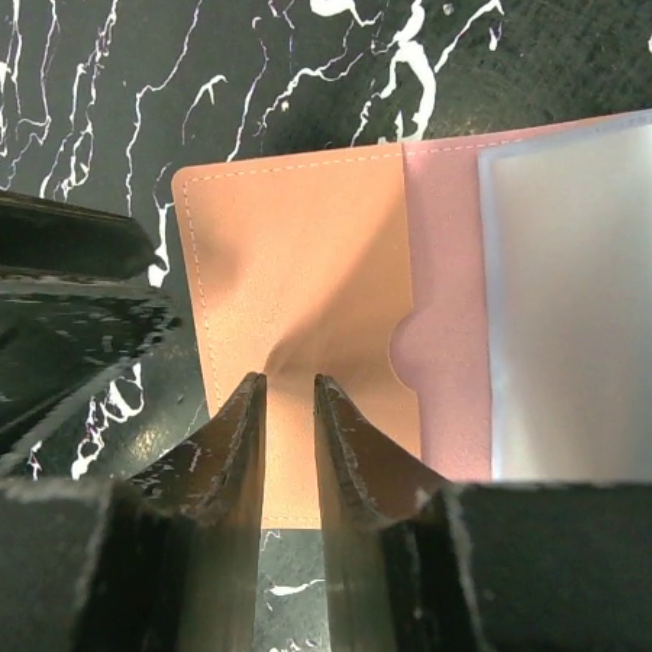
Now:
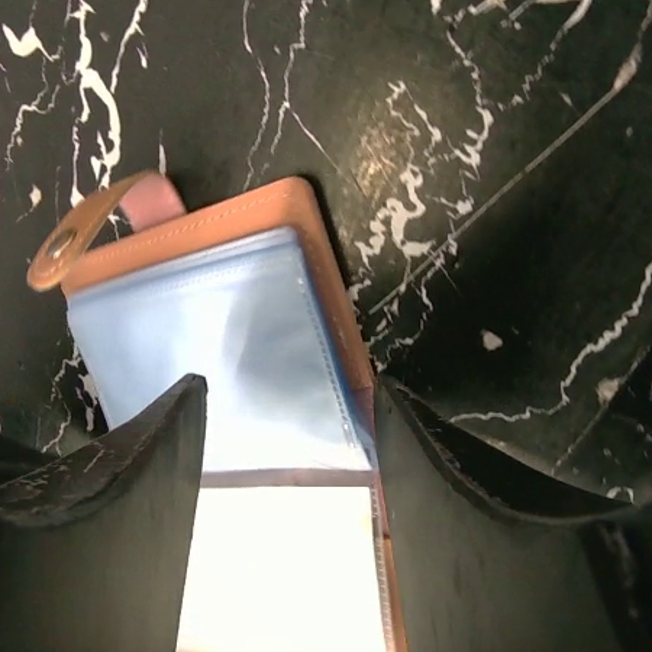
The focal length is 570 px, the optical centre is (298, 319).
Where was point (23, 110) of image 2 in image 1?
[303, 74]
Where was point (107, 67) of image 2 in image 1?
[439, 43]
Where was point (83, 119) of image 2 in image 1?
[383, 95]
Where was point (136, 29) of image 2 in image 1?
[496, 7]
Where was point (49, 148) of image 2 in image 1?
[324, 120]
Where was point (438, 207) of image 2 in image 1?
out of view
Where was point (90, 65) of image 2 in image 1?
[415, 38]
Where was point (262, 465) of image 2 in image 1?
hidden
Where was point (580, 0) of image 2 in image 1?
out of view
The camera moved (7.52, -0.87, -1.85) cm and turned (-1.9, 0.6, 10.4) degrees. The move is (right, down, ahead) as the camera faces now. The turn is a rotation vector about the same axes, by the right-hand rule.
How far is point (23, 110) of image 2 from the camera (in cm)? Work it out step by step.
In image 1: (303, 74)
Lens distortion: small
Corrected for the turn = (303, 74) rotated by (1.9, -0.6, -10.4) degrees = (250, 55)
Disparity in x = 250 - 23 = 227 px
Pixels from centre = 250 - 298 = -48 px
Depth = (focal length * move right - pixels from centre * move ahead) / disparity = (570 * 7.52 - (-48) * (-1.85)) / 227 = (4286.4 - 88.8) / 227 = 4197.6 / 227 = 18.5 cm
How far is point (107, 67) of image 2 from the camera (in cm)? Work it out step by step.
In image 1: (439, 43)
Lens distortion: small
Corrected for the turn = (439, 43) rotated by (1.9, -0.6, -10.4) degrees = (381, -1)
Disparity in x = 381 - 107 = 274 px
Pixels from centre = 381 - 298 = 83 px
Depth = (focal length * move right - pixels from centre * move ahead) / disparity = (570 * 7.52 - 83 * (-1.85)) / 274 = (4286.4 - (-153.55)) / 274 = 4439.95 / 274 = 16.2 cm
